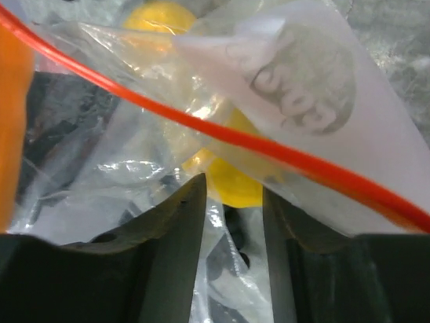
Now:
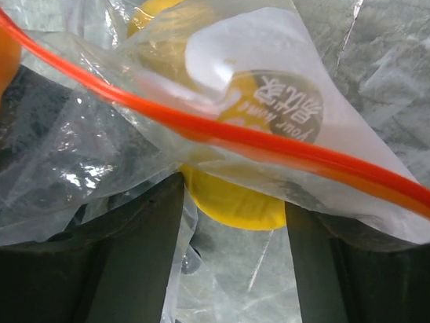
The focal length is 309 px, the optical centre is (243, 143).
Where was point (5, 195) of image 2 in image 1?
moved
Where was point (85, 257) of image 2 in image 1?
on the gripper
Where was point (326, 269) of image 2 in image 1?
on the gripper
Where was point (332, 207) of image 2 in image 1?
moved
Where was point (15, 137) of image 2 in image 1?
moved
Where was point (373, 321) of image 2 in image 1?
on the gripper
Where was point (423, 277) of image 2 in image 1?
on the gripper
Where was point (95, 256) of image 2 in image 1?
on the gripper
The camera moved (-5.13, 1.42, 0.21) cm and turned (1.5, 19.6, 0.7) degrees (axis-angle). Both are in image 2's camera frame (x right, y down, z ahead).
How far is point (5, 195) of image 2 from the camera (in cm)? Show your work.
In image 1: it moved, so can't triangulate
Depth by eye: about 10.6 cm
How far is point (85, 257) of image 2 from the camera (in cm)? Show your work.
In image 1: it moves with the camera, so can't triangulate
Depth by eye: about 6.0 cm
